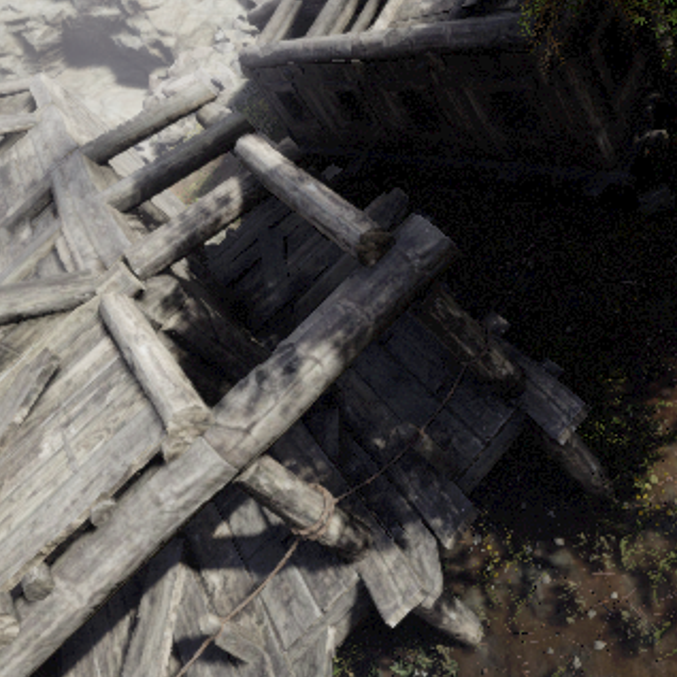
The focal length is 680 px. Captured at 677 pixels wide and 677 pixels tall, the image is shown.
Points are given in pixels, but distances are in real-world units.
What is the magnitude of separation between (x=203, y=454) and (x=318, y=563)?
7.45 feet

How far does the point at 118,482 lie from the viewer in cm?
637

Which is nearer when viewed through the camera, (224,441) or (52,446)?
(224,441)

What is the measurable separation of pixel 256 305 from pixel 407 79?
5114mm

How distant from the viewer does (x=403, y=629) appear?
32.1 ft

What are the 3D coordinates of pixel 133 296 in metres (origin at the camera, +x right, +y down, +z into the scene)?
(-2.30, -0.51, 7.71)

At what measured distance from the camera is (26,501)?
22.1ft

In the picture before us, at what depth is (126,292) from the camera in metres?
7.63

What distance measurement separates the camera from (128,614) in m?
9.06

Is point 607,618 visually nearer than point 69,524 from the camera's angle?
No

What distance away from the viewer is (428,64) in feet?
37.1

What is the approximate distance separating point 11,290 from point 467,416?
203 inches

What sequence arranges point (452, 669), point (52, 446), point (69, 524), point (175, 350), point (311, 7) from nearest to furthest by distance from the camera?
point (69, 524) → point (52, 446) → point (175, 350) → point (452, 669) → point (311, 7)

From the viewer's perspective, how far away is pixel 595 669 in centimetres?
835

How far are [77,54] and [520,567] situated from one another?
86.5ft

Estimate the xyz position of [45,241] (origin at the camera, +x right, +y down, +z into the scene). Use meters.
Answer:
(-4.09, -1.40, 9.50)

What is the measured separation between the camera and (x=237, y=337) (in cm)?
852

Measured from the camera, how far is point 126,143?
443 inches

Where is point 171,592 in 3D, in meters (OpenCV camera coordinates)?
(-1.93, 2.86, 8.55)

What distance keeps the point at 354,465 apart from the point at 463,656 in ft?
9.50

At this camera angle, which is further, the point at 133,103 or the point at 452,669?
the point at 133,103

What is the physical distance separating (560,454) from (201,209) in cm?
517

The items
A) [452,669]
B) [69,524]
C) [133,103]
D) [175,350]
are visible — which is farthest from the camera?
[133,103]
